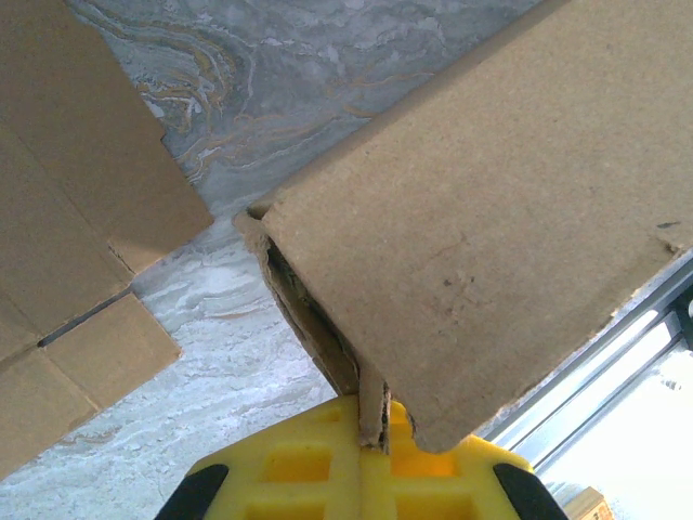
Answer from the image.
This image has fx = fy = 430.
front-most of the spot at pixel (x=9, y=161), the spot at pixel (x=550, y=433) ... the spot at pixel (x=9, y=161)
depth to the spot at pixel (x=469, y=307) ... 6.8cm
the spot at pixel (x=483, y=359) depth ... 6.5cm
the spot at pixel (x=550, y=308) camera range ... 6.7cm
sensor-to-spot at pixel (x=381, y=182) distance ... 7.3cm
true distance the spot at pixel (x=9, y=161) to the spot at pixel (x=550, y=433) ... 37.7cm
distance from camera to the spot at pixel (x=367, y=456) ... 6.5cm
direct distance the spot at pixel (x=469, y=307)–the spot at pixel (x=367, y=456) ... 2.8cm
